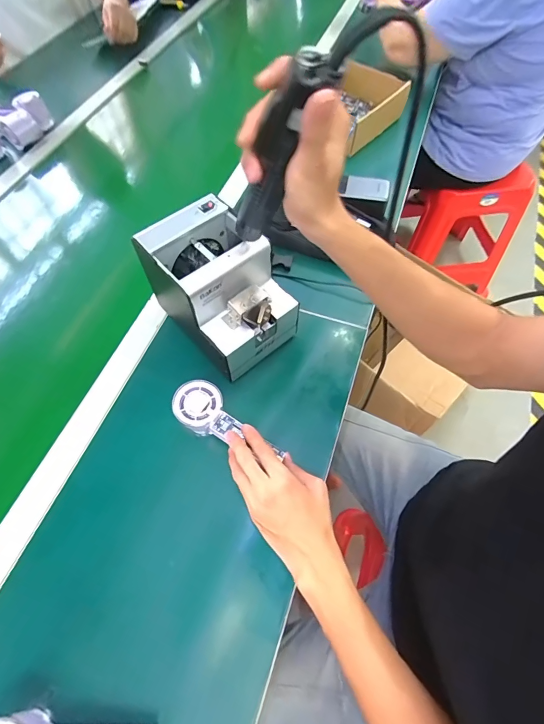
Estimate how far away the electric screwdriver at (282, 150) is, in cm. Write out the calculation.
Edge pixels: (327, 54), (240, 239)
Physical size across the line of sight ≈ 18.2 cm
Size in pixels = sqrt((327 - 240)^2 + (239 - 54)^2) = 204 px
Focal length ≈ 370 px
Depth = focal length * physical size / size in pixels = 370 * 18.2 / 204 = 33.0 cm
